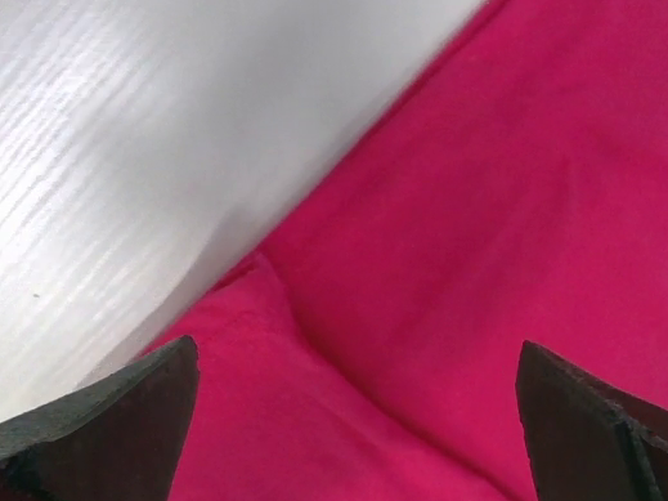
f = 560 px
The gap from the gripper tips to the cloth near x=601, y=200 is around 14.4 cm.
